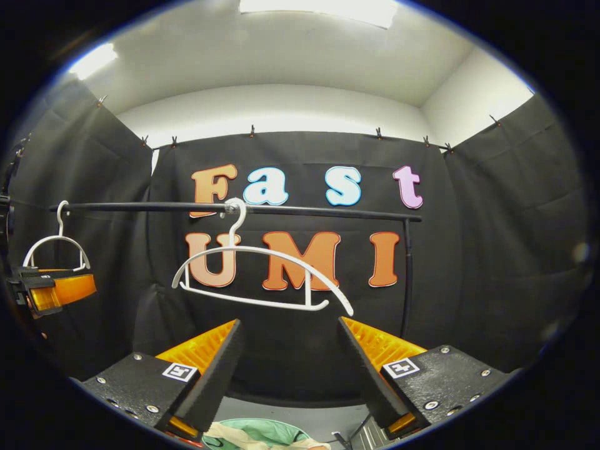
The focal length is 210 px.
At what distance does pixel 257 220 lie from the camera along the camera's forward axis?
1.023 m

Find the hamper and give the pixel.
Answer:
[250,428]

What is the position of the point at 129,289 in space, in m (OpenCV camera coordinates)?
(-0.928, 0.399, 0.735)

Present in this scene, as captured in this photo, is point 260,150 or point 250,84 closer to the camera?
point 260,150

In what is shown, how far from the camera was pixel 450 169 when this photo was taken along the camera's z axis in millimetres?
1108

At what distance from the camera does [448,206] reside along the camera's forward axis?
1029 millimetres

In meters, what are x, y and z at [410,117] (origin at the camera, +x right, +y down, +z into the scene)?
(1.662, -1.796, 2.198)

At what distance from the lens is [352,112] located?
7.043 feet

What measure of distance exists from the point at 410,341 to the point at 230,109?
8.823ft

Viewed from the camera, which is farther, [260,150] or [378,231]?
[260,150]

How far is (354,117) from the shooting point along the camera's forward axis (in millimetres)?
2114

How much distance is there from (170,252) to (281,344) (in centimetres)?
84.7

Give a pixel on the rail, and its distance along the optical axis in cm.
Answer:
(322,212), 40.2 cm

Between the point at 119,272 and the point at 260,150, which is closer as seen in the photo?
the point at 119,272

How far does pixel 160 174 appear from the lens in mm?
1091

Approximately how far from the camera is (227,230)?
1009mm

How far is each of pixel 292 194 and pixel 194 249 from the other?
0.645 meters

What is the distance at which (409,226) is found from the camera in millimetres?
462

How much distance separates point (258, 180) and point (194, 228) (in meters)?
0.480
